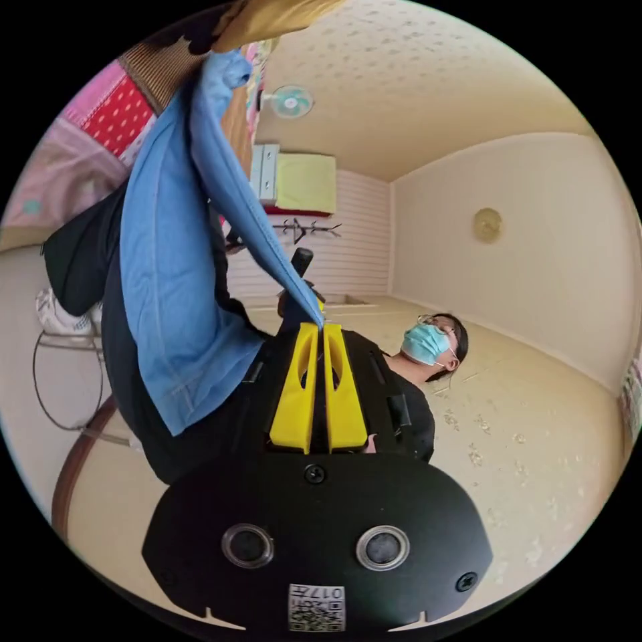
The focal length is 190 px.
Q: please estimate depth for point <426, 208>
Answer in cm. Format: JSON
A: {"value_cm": 252.1}
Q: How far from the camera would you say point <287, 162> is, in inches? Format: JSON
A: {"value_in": 81.4}
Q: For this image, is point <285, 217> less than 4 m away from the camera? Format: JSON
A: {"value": true}
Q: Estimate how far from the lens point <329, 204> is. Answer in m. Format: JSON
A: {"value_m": 2.523}
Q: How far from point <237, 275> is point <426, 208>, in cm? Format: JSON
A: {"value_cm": 331.6}
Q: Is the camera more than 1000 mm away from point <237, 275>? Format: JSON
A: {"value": true}
